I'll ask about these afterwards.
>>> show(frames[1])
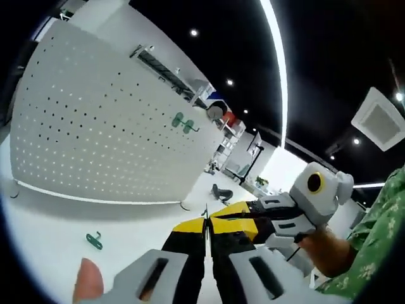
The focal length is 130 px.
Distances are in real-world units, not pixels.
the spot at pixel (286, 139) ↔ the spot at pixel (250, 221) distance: 519 centimetres.
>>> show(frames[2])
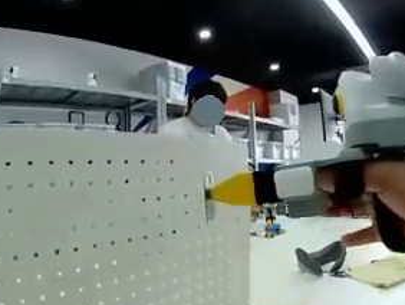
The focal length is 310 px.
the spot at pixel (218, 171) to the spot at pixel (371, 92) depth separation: 32 centimetres.
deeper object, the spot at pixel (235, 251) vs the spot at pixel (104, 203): The spot at pixel (235, 251).
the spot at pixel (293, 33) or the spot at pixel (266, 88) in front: The spot at pixel (293, 33).
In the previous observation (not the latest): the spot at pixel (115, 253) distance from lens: 18 centimetres.
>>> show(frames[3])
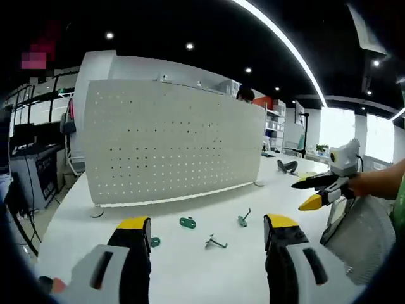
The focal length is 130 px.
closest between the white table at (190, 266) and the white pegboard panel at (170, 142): The white table.
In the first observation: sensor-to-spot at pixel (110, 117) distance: 23 centimetres.
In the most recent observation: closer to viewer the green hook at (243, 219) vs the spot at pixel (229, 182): The green hook at (243, 219).
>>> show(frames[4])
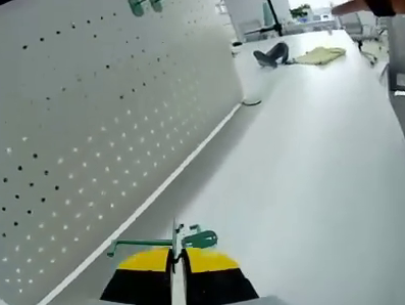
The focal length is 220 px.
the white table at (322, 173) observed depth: 29 centimetres.
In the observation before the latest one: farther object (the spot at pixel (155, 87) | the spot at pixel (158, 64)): The spot at pixel (158, 64).
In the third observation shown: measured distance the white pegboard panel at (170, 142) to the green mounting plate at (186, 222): 23 centimetres.
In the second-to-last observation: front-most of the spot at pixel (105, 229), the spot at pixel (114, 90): The spot at pixel (105, 229).
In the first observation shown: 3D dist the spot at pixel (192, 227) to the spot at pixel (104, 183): 32 centimetres.
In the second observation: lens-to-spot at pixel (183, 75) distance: 321 centimetres.
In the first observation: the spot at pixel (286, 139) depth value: 431 centimetres.
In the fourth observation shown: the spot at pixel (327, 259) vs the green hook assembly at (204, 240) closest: The spot at pixel (327, 259).
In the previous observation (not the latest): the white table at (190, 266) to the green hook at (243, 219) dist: 20 centimetres.
